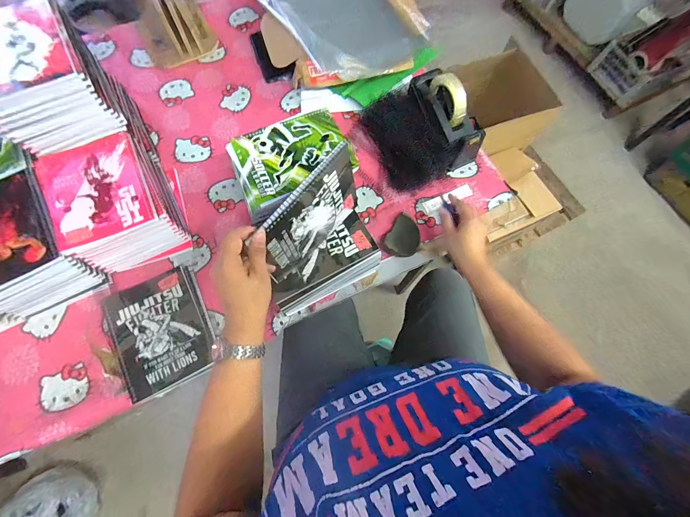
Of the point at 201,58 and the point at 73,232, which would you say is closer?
the point at 73,232

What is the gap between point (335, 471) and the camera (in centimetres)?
23.7

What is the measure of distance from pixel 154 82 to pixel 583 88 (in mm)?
1937

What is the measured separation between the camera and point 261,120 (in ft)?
2.351

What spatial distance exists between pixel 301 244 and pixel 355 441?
287 millimetres

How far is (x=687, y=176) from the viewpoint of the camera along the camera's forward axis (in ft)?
4.615

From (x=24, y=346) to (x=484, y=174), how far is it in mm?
969

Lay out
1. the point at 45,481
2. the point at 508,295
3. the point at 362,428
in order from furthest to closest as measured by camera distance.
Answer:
the point at 45,481, the point at 508,295, the point at 362,428

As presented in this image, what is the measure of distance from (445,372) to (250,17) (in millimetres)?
982

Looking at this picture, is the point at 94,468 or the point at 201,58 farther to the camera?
the point at 94,468

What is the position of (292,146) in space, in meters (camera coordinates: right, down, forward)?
(-0.098, -0.208, 0.567)

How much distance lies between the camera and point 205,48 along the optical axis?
763 millimetres

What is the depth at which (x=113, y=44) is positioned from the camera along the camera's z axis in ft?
2.501

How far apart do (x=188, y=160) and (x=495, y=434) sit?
726 mm

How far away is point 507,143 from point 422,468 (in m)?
1.614

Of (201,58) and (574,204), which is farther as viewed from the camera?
(574,204)

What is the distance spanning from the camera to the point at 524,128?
1.418m

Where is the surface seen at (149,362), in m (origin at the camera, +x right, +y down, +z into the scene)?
(-0.338, 0.181, 0.526)

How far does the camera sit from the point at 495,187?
676 mm

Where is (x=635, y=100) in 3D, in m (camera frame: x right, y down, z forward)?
(1.348, -0.734, 1.412)

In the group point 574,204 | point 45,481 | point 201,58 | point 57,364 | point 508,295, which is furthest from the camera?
point 574,204

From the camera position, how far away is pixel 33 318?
56.3cm

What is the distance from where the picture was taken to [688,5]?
1.410 meters
